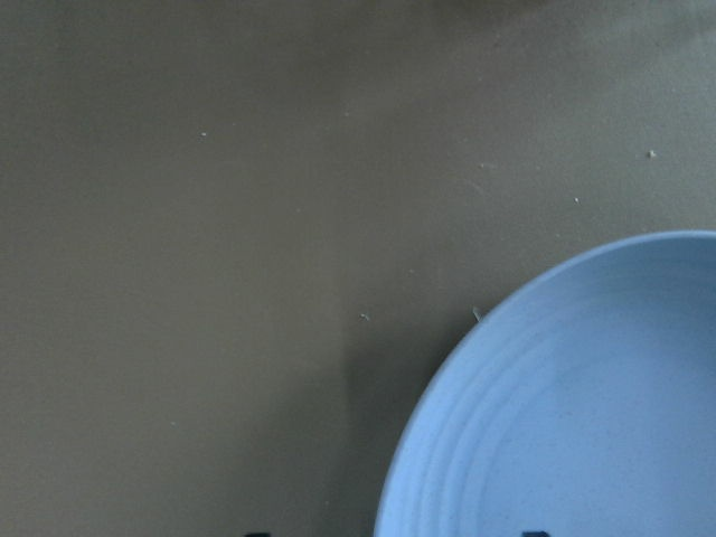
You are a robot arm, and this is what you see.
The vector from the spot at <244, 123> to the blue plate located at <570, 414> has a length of 16.8 cm.
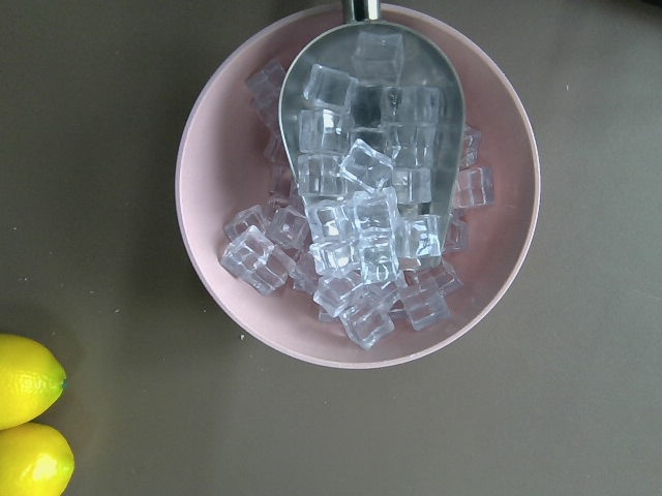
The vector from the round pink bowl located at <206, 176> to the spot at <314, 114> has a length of 7.6 cm.
